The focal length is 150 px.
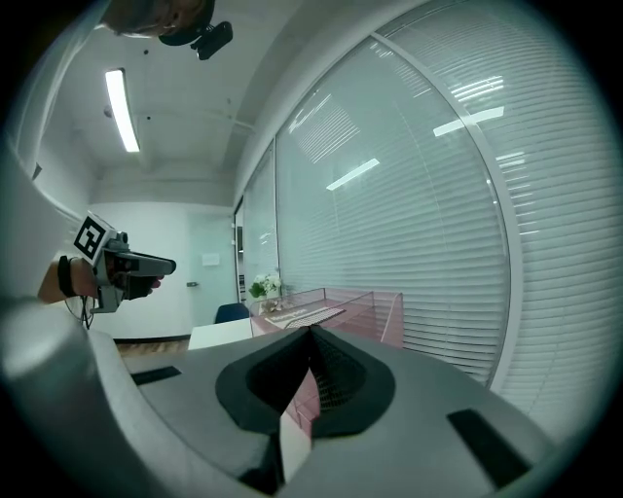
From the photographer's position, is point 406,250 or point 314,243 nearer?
point 406,250

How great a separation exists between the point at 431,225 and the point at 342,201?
0.35 m

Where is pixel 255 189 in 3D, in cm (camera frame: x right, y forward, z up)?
(-67.7, 162.0, 72.6)

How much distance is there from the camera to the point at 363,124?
484 millimetres

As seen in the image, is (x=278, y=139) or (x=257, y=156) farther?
(x=257, y=156)

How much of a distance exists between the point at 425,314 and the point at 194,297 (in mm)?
3154

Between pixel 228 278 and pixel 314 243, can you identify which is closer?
pixel 314 243

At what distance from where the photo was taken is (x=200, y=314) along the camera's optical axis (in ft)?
7.12

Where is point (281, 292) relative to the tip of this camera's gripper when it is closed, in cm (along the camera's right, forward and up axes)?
(-20.4, 88.0, -24.3)

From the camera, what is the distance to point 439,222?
1.050 ft

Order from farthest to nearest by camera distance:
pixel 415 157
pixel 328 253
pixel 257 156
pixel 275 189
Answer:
pixel 257 156 > pixel 275 189 > pixel 328 253 > pixel 415 157

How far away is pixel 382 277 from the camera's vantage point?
45.7 cm

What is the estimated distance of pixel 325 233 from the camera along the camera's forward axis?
0.67m

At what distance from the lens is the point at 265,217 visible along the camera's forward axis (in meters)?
1.29

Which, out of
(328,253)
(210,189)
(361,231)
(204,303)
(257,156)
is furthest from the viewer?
(210,189)

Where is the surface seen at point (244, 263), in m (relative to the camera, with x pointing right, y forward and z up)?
(-0.914, 1.886, -0.182)

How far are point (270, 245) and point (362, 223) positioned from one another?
838 millimetres

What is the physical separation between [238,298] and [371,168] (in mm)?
2942

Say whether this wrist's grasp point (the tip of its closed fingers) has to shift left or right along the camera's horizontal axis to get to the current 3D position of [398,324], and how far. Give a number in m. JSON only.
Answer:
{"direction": "right", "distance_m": 0.236}

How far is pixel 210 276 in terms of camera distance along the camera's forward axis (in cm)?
241.8

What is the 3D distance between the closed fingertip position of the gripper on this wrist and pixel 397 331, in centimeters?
36.1

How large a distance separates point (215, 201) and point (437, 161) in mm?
3482

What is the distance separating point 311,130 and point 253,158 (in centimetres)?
142.2

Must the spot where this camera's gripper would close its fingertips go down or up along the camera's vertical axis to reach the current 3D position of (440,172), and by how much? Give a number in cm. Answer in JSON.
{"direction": "up", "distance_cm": 26.9}

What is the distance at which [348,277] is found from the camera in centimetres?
56.5

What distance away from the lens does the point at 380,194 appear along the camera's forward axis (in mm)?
460

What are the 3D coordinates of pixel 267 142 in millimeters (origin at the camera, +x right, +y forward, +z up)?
(-498, 1378, 1191)
